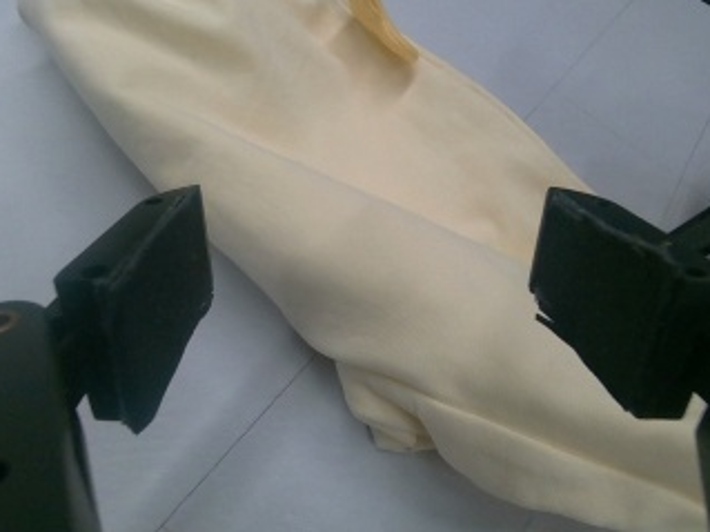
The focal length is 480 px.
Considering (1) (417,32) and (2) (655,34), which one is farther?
(2) (655,34)

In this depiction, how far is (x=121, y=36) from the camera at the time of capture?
172 millimetres

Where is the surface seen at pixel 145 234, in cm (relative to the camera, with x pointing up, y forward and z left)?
(0.5, 8.3, 3.7)

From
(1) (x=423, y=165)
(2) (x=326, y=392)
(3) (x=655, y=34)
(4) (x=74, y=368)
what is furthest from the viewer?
(3) (x=655, y=34)

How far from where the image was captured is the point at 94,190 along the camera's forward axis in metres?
0.18

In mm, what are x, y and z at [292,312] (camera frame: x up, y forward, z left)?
(-16, 164, 21)

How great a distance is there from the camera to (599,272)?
9.1cm

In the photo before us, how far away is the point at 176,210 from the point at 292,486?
0.331 ft

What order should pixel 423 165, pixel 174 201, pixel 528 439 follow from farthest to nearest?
pixel 423 165 → pixel 528 439 → pixel 174 201

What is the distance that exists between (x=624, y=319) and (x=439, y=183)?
0.14 meters

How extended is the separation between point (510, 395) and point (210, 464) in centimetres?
9.6

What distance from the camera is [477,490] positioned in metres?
0.17

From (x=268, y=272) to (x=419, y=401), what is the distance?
0.213 ft

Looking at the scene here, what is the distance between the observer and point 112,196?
18.4 centimetres

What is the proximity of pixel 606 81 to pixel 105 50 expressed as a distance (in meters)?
0.30

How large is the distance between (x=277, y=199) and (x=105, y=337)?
9.2 centimetres

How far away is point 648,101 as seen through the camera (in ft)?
1.06

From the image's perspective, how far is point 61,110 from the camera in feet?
0.65

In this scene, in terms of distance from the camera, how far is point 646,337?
0.265ft

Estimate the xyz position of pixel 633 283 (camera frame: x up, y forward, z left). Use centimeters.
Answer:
(-0.3, 8.3, -4.7)

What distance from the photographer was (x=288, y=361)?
17.2 centimetres

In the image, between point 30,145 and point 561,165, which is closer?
point 30,145
